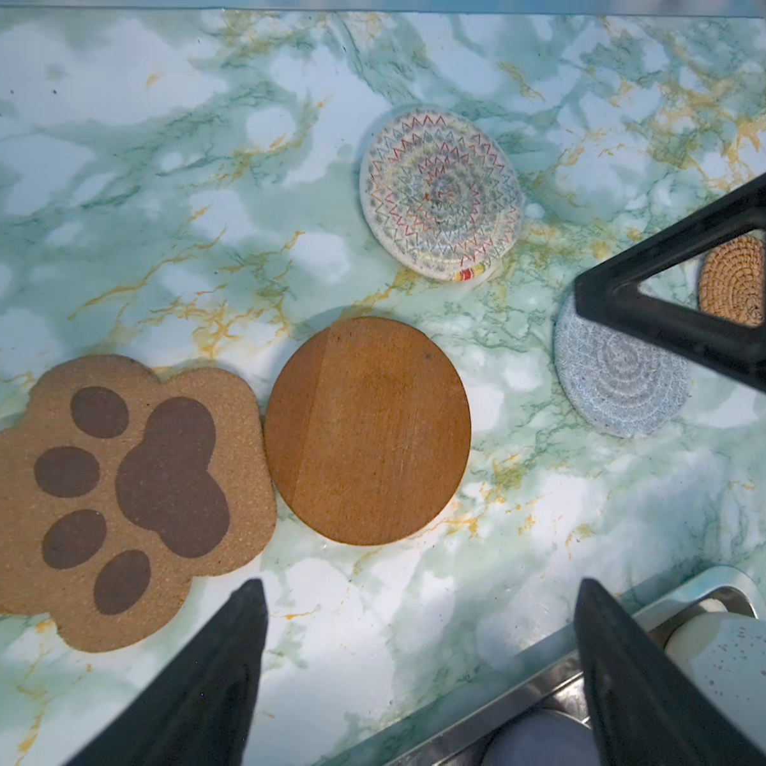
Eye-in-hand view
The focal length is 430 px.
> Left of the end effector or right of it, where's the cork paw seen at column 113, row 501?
Left.
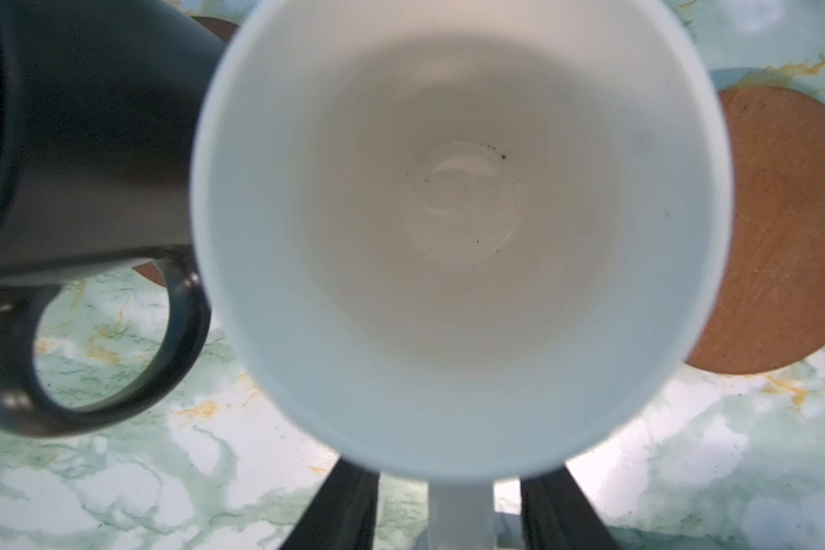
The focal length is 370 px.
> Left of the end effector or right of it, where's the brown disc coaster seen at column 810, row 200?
Right.
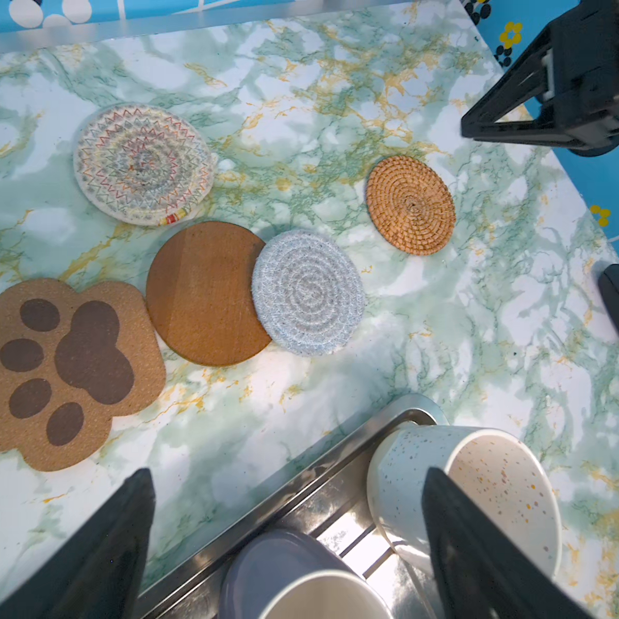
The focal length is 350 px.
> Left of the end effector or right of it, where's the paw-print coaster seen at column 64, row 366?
Left.
